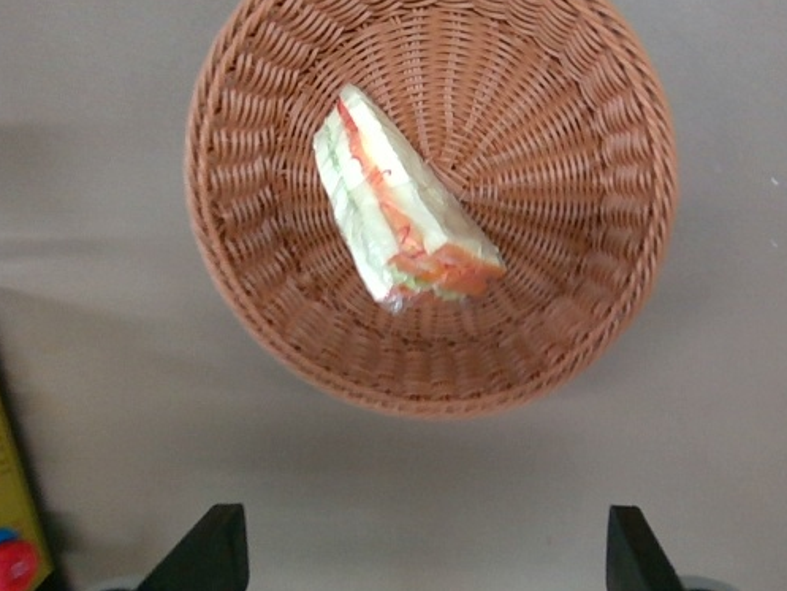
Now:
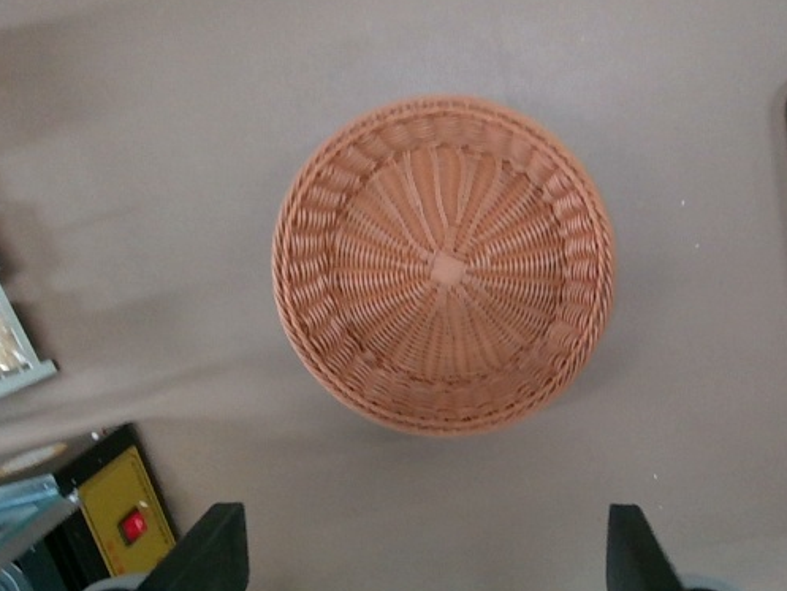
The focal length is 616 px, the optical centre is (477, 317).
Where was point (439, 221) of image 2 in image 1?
[441, 120]
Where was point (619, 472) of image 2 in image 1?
[589, 495]
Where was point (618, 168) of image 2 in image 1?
[704, 111]
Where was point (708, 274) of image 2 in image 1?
[775, 284]
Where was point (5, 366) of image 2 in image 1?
out of view
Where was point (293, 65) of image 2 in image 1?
out of view
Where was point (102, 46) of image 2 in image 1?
out of view
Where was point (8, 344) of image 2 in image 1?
out of view
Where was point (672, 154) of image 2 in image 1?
[783, 110]
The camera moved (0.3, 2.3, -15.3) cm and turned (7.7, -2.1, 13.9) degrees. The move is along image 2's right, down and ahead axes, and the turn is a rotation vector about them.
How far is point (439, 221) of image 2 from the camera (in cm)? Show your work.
Match in image 1: (441, 120)
Lens distortion: small
Without the rotation = (441, 120) rotated by (-7.7, 2.1, -13.9) degrees = (429, 219)
Disparity in x = 429 - 439 = -10 px
Pixels from centre = 429 - 477 = -48 px
Depth = (focal length · move right - pixels from centre · move ahead) / disparity = (616 · 0.3 - (-48) · (-15.3)) / (-10) = (184.8 - 734.4) / (-10) = -549.6 / (-10) = 55.0 cm
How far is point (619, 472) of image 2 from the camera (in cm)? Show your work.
Match in image 1: (589, 495)
Lens distortion: small
Without the rotation = (589, 495) rotated by (-7.7, 2.1, -13.9) degrees = (670, 553)
Disparity in y = 553 - 472 = 81 px
Pixels from centre = 553 - 317 = 236 px
Depth = (focal length · move down - pixels from centre · move ahead) / disparity = (616 · 2.3 - 236 · (-15.3)) / 81 = (1416.8 - (-3610.8)) / 81 = 5027.6 / 81 = 62.1 cm
